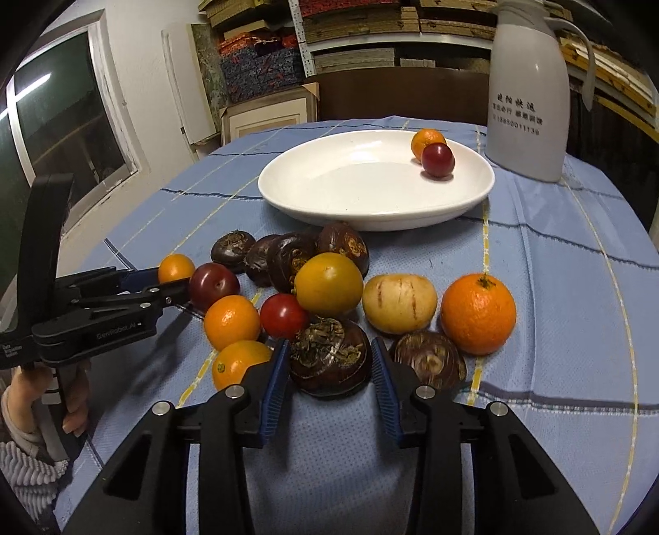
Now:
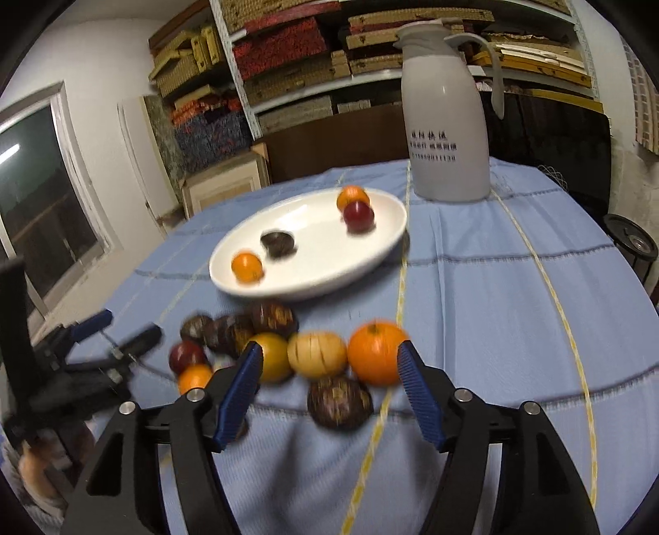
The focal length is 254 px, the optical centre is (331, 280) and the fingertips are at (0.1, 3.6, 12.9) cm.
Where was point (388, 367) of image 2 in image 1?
[498, 329]
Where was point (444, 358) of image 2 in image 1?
[535, 334]
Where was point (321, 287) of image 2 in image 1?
[397, 224]
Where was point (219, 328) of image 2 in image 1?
[269, 248]
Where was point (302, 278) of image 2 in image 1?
[374, 210]
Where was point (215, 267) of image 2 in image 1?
[265, 184]
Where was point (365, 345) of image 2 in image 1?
[468, 298]
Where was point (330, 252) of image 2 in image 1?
[405, 190]
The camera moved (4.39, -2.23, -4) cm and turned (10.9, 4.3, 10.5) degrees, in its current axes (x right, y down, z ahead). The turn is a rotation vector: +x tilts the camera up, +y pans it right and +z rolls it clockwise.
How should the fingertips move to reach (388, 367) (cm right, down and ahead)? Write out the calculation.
Match in image 1: (498, 329)
Lens distortion: too large to triangulate
Depth by eye ~ 14.6 cm
Right of the camera ~ 3.5 cm
Down from the camera ~ 5.3 cm
From the fingertips = (right, down, depth) - fingertips = (3.5, 5.3, 14.6) - (0.1, 3.6, 12.9) = (3.4, 1.7, 1.7) cm
Between the fingers? no
